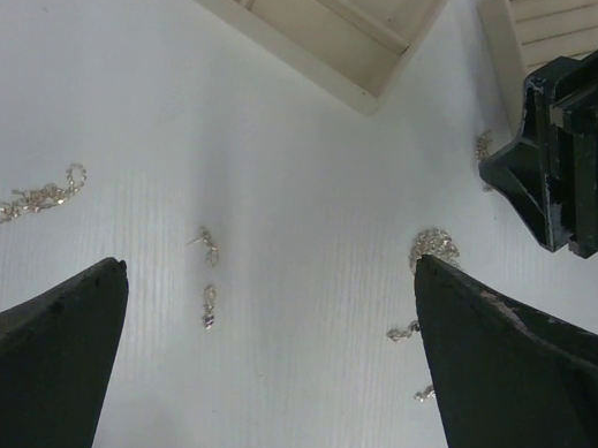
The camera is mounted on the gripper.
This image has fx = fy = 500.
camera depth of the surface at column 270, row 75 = 32 centimeters.
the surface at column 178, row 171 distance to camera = 31 centimeters.
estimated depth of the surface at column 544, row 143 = 23 centimeters.
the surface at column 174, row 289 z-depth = 31 centimeters.
